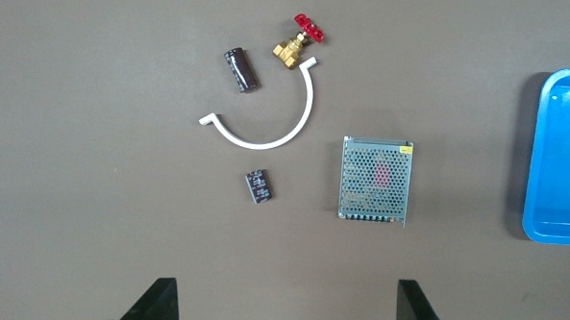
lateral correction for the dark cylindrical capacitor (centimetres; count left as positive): +10.0
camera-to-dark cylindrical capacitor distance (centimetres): 54.5
